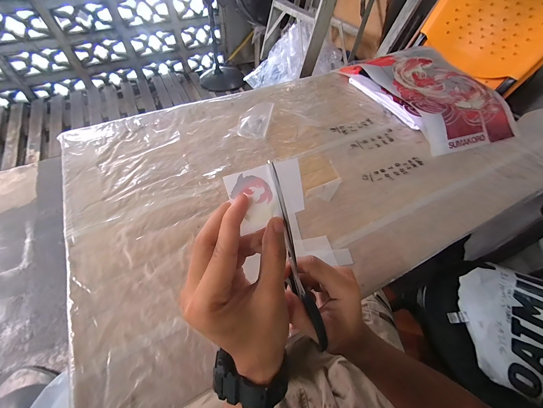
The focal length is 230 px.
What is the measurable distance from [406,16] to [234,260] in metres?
1.40

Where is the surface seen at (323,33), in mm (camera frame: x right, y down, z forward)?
(240, -790, 1066)

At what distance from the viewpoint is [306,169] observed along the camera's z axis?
0.47 metres

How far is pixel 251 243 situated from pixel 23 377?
1281mm

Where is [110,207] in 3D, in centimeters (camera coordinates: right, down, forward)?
(-27.8, 0.5, 39.6)

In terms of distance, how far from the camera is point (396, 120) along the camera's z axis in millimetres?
573

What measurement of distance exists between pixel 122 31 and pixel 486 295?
273.5cm

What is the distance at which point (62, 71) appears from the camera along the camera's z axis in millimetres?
1865

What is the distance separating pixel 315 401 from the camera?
44.7cm

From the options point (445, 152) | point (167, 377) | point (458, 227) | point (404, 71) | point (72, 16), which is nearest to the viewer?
point (167, 377)

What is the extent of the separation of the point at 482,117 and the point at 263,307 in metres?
0.67

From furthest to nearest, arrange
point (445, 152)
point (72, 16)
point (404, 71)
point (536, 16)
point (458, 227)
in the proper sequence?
point (72, 16)
point (536, 16)
point (404, 71)
point (445, 152)
point (458, 227)

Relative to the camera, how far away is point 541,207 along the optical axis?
23.48 inches

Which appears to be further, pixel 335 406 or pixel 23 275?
pixel 23 275

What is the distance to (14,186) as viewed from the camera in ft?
4.60

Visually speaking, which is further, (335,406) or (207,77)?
(207,77)

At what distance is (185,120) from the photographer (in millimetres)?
537

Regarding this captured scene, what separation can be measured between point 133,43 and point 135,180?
7.235 feet

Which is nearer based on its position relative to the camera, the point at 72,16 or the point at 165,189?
the point at 165,189

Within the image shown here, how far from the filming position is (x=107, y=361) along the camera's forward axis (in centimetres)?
28.1

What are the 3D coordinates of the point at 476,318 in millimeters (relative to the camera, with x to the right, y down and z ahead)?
(544, 303, 609)

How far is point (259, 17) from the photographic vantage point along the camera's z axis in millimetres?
1841

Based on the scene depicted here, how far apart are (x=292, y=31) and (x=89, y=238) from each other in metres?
1.37
